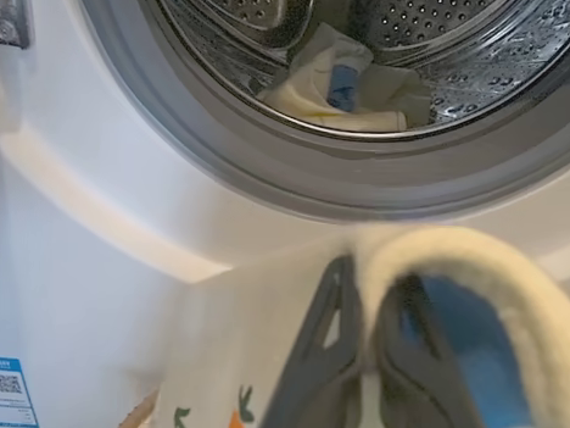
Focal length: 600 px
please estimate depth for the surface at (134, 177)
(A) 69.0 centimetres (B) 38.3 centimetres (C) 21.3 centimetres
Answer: (B) 38.3 centimetres
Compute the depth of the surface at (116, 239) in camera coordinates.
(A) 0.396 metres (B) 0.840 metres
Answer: (A) 0.396 metres
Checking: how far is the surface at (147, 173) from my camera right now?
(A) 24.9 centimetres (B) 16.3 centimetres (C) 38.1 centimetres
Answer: (C) 38.1 centimetres
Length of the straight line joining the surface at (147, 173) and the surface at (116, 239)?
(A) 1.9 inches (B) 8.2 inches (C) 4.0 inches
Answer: (A) 1.9 inches
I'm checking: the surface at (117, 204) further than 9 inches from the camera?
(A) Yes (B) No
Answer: (A) Yes
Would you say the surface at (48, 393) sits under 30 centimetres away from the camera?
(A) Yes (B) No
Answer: (B) No
